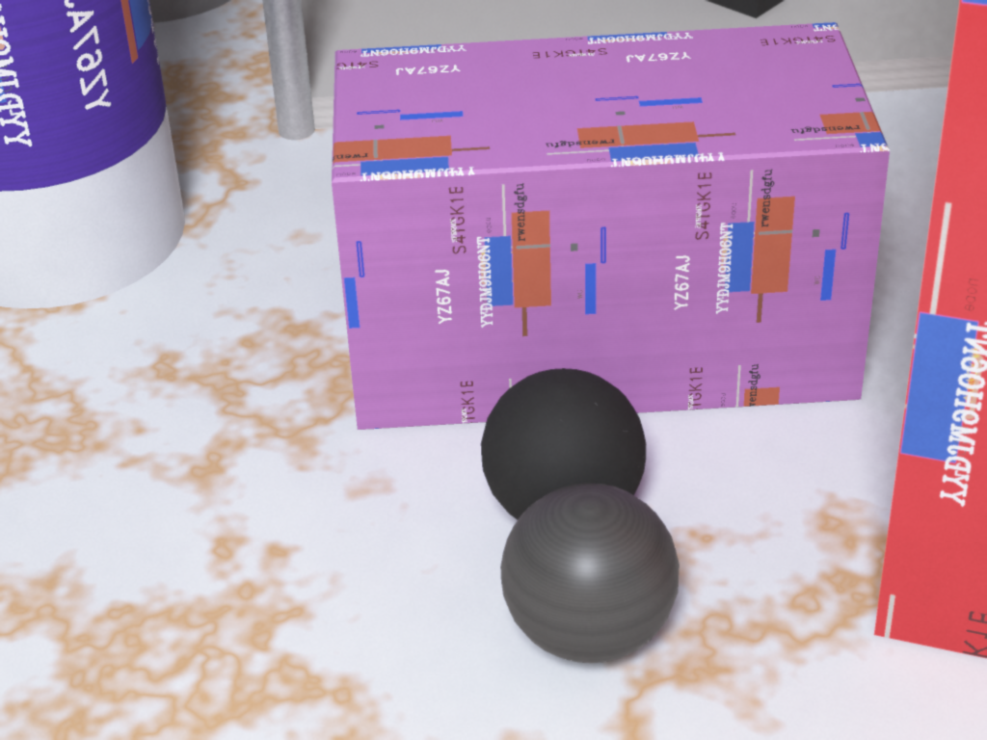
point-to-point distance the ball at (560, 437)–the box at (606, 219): 6 centimetres.
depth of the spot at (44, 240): 52 centimetres.
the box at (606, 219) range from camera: 45 centimetres.
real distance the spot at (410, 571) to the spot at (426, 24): 25 centimetres.
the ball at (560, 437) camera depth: 43 centimetres.
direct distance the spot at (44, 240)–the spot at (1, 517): 9 centimetres.
